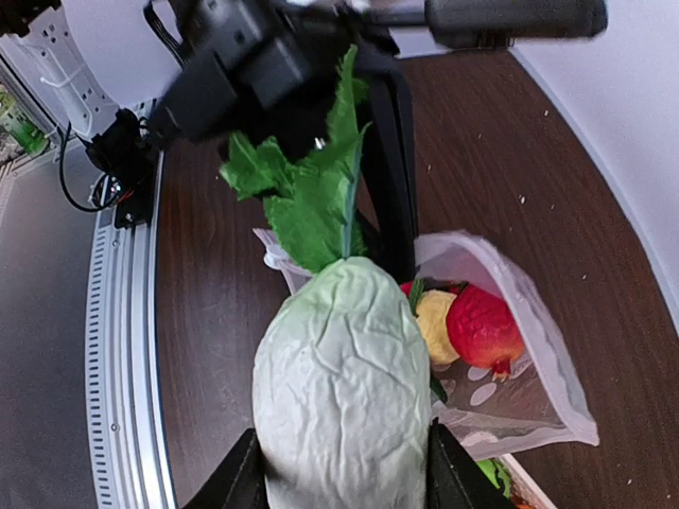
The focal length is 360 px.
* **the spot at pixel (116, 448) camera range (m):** 0.35
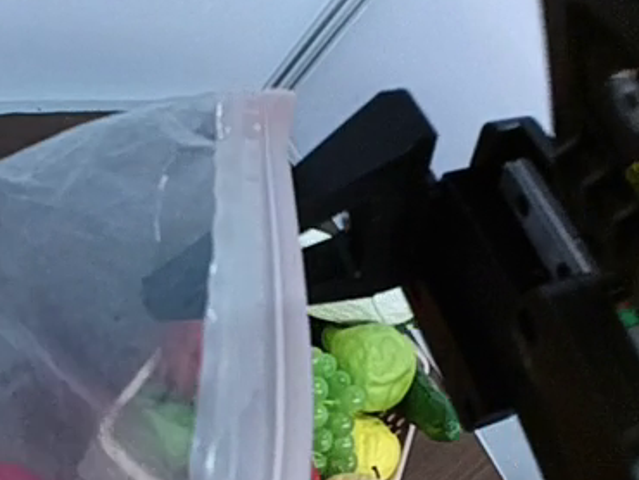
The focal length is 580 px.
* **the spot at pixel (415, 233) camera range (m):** 0.16
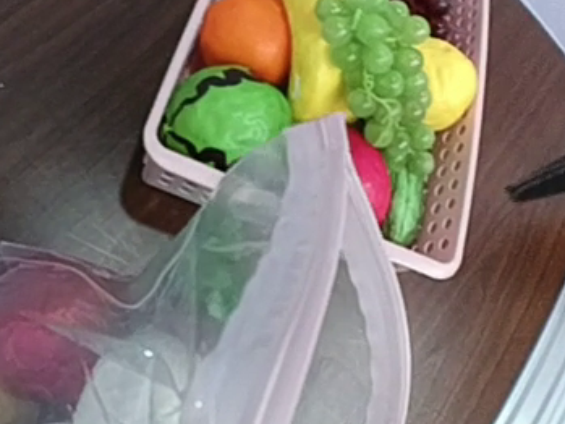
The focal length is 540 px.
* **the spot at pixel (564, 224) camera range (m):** 0.50
